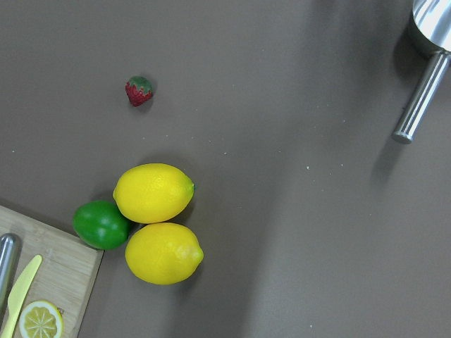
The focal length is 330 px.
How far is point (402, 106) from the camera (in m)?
0.357
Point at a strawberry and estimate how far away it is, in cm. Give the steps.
Pixel: (138, 87)
Edge pixels: (132, 76), (144, 101)
Span in the image = sqrt((144 - 132)**2 + (101 - 76)**2) = 28 px
Real span ~ 3.2 cm
Depth = focal length * real span / span in the image = 330 * 3.2 / 28 = 37.7 cm
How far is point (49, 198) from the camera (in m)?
0.431
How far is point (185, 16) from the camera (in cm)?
41.1
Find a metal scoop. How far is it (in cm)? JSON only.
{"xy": [430, 24], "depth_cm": 32.6}
